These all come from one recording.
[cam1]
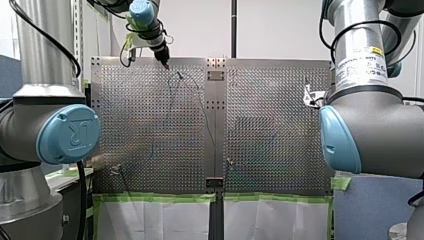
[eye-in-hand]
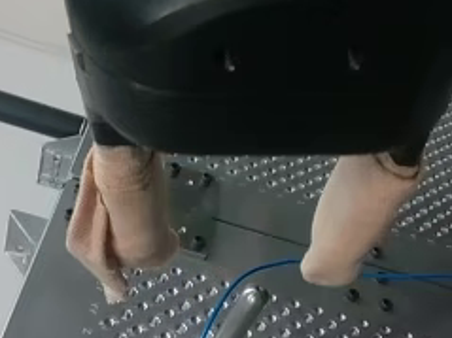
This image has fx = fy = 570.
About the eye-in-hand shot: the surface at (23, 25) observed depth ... 1.7m
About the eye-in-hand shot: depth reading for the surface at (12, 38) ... 1.8m
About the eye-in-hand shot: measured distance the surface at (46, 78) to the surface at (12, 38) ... 0.2m
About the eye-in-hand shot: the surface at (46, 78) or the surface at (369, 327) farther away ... the surface at (46, 78)
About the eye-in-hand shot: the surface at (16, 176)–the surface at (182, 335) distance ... 1.2m
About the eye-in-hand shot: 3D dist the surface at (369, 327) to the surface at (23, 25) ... 1.5m
